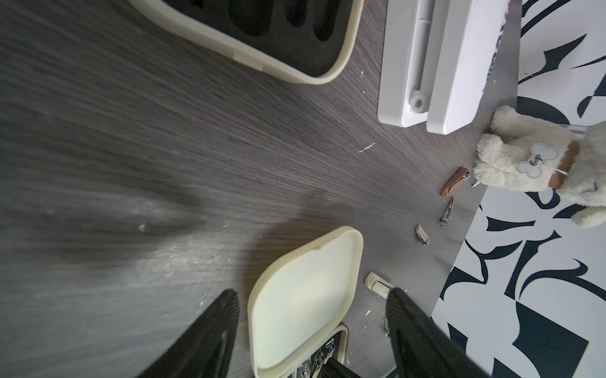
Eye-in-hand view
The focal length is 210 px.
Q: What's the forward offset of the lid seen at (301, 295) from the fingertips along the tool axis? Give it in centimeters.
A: ~4.4 cm
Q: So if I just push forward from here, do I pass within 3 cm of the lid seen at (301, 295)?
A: no
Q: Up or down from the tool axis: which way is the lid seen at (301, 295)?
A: down
